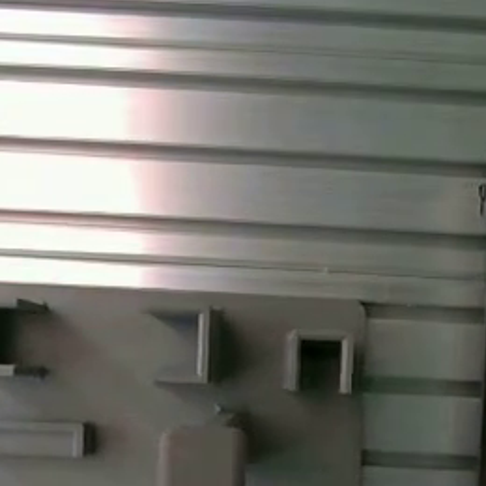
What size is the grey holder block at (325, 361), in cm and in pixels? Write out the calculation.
Real span ≈ 3.4 cm
Edge pixels: (284, 360), (355, 363)
Span in pixels = √((355 − 284)² + (363 − 360)²) = 71 px
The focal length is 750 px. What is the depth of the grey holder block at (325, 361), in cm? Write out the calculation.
Distance = focal length × real span / span in pixels = 750 × 3.4 / 71 = 35.9 cm
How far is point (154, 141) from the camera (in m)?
0.405
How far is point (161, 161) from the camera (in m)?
0.404
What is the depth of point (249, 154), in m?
0.405
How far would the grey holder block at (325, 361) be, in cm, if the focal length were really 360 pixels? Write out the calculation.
Distance = focal length × real span / span in pixels = 360 × 3.4 / 71 = 17.2 cm
